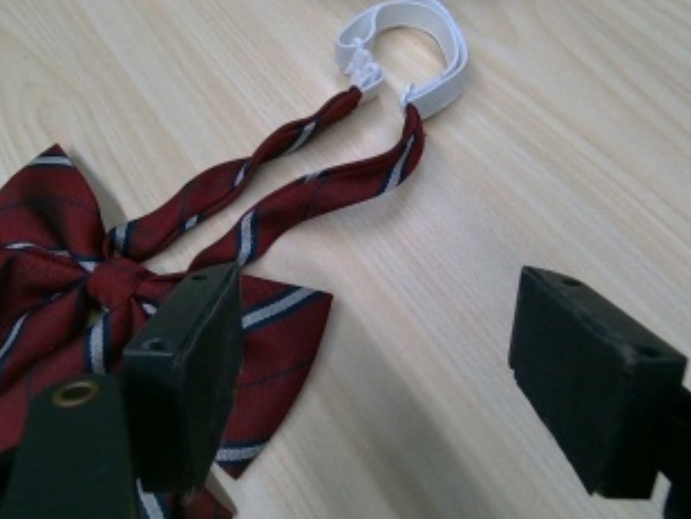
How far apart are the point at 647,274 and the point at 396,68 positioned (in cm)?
11.5

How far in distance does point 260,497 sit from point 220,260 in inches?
2.91

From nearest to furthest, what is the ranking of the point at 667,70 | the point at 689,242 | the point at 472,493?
the point at 472,493 < the point at 689,242 < the point at 667,70

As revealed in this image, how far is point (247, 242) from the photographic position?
0.16 m

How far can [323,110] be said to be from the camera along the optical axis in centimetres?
17.7

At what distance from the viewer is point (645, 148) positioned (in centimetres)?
17.4

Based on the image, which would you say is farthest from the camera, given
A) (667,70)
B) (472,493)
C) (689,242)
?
(667,70)

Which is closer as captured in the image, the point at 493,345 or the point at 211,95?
the point at 493,345

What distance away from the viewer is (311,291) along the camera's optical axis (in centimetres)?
15.1

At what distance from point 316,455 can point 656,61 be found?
0.617 feet

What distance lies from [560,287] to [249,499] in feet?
0.34

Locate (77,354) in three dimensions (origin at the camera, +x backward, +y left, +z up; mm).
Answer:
(-144, 81, -29)

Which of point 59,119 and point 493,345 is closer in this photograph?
point 493,345

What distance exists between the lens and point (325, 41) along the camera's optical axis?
0.648ft

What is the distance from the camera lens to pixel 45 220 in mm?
161

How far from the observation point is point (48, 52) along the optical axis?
0.20m

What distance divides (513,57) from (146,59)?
0.15 meters

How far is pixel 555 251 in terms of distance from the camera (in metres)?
0.16

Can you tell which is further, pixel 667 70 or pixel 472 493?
pixel 667 70

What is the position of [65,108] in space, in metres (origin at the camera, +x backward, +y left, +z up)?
(-0.192, 0.113, 0.061)

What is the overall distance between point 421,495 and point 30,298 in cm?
13.2

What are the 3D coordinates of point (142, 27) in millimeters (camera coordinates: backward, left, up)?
(-205, 87, 99)

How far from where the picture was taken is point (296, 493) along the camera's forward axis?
0.14 meters
